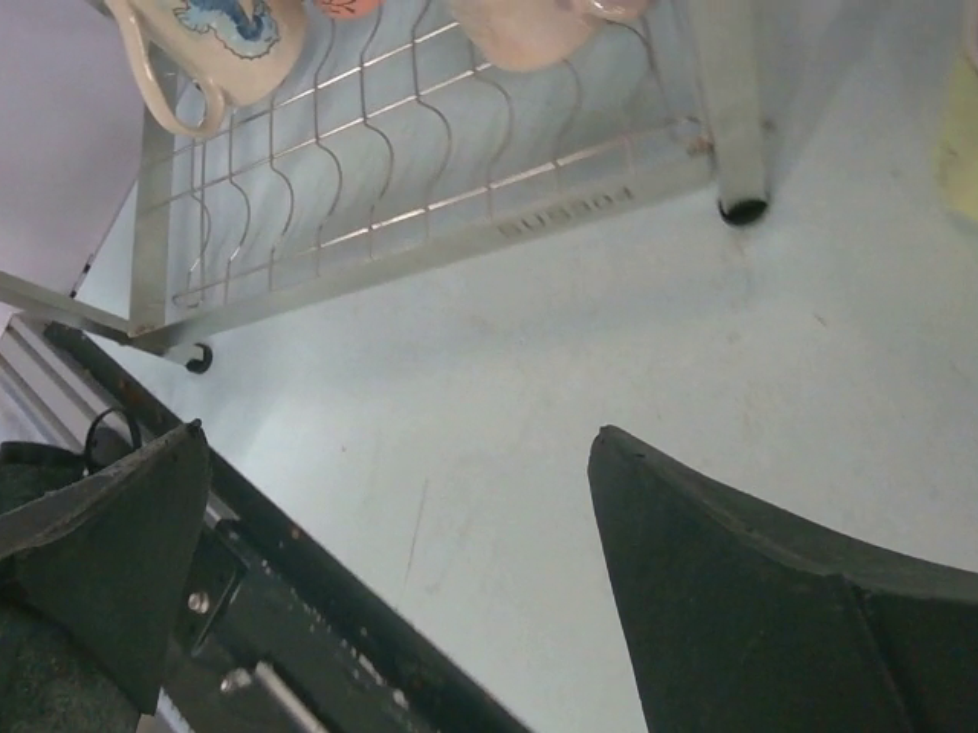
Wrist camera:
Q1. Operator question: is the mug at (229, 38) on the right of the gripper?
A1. No.

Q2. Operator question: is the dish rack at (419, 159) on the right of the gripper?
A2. Yes.

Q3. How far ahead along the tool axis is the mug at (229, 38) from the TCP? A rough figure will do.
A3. 35cm.

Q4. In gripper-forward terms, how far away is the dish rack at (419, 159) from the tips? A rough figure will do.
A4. 26cm.

